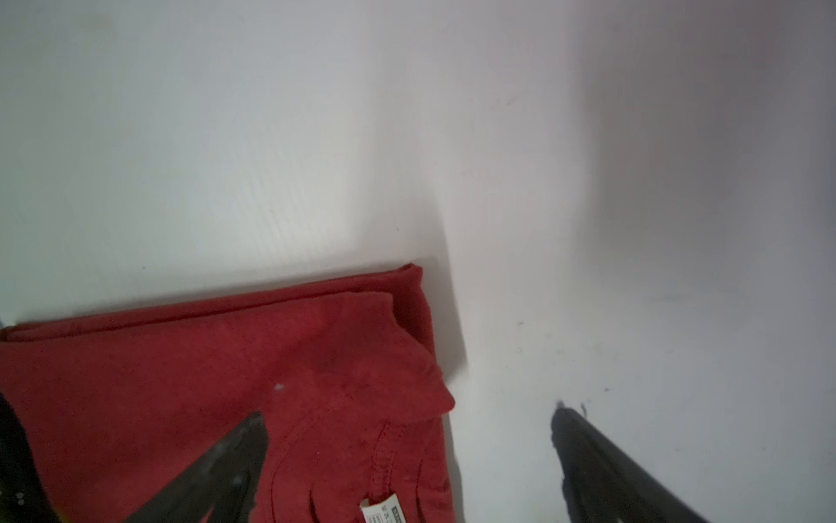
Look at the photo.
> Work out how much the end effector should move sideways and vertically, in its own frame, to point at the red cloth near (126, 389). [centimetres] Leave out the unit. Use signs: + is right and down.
-14.2, 3.2
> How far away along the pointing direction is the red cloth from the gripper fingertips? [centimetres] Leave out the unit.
4.0
